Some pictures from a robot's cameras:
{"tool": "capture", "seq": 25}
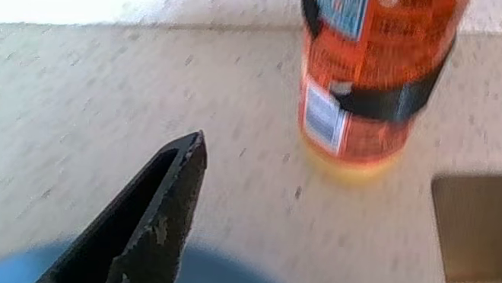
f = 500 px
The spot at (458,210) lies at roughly 248 mm from the camera.
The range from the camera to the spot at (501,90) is 276 mm.
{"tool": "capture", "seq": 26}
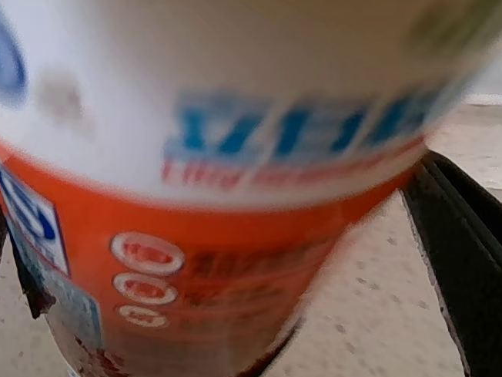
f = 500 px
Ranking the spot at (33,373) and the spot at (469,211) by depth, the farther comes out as the spot at (33,373).
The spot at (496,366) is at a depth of 68 mm.
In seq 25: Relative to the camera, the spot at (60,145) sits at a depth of 255 mm.
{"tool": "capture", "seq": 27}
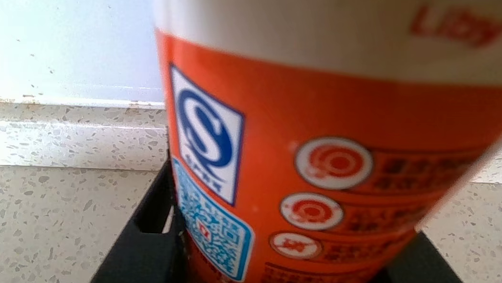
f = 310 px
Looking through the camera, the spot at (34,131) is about 158 mm away.
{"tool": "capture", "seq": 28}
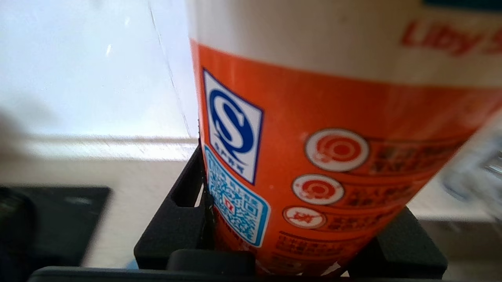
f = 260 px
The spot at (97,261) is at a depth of 330 mm.
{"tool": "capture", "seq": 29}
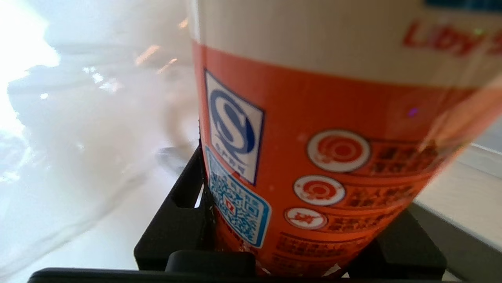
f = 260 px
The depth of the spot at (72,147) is 380 mm.
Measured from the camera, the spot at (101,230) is 441 mm away.
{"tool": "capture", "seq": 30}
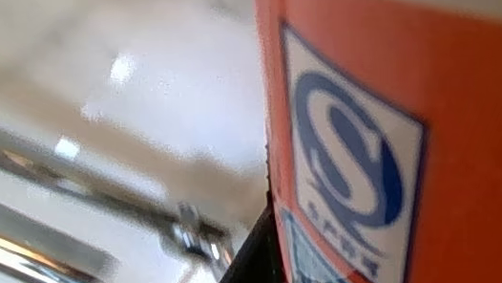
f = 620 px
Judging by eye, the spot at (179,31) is 489 mm from the camera.
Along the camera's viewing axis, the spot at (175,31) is 488 mm out.
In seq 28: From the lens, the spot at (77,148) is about 416 mm away.
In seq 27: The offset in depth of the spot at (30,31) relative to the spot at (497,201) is -72 mm.
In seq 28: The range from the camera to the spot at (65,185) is 405 mm.
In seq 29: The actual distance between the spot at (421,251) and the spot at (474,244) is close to 477 mm.
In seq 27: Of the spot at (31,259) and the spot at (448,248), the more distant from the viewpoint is the spot at (448,248).
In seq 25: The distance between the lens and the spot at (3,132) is 260 mm.
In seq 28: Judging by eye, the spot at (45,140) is 412 mm from the camera.
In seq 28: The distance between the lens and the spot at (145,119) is 378 mm.
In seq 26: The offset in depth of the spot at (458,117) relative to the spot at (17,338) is 57 mm.
